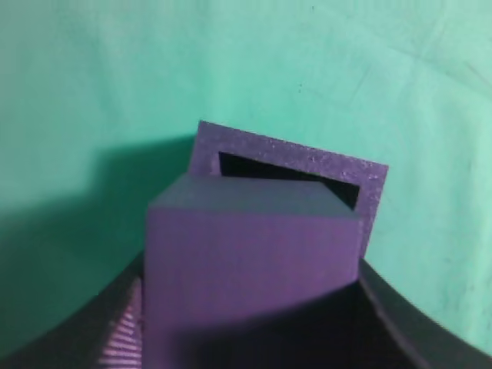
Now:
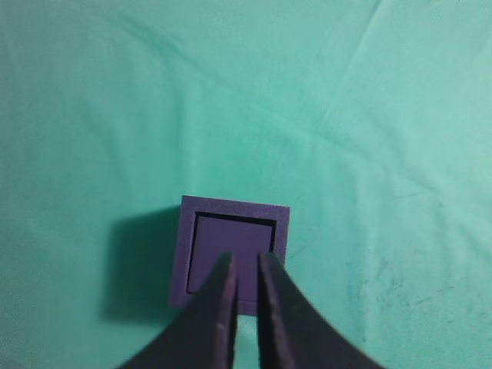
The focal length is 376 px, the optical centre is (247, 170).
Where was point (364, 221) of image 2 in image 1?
[480, 200]
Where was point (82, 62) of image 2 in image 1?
out of view
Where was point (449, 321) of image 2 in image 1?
out of view
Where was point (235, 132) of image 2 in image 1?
[288, 50]
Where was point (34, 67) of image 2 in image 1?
out of view
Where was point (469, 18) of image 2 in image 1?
out of view
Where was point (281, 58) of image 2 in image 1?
out of view
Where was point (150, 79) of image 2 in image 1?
out of view
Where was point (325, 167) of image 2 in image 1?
[428, 113]
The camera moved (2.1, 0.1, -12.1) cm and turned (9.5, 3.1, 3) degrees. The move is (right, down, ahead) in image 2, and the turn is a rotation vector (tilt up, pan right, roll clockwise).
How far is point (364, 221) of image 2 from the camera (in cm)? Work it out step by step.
Same point in image 1: (480, 200)
Lens distortion: small
With the camera's turn undone = (480, 200) rotated by (-9.5, -3.1, -3) degrees = (461, 250)
Disparity in x = 461 − 364 = 97 px
Pixels from centre = 461 − 247 = 214 px
Depth = (focal length × move right − pixels from centre × move ahead) ÷ disparity = (376 × 2.1 − 214 × (-12.1)) ÷ 97 = (789.6 − (-2589.4)) ÷ 97 = 3379 ÷ 97 = 34.8 cm
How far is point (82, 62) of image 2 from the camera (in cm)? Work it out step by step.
Same point in image 1: out of view, so can't triangulate
Depth by eye ≈ 37.3 cm
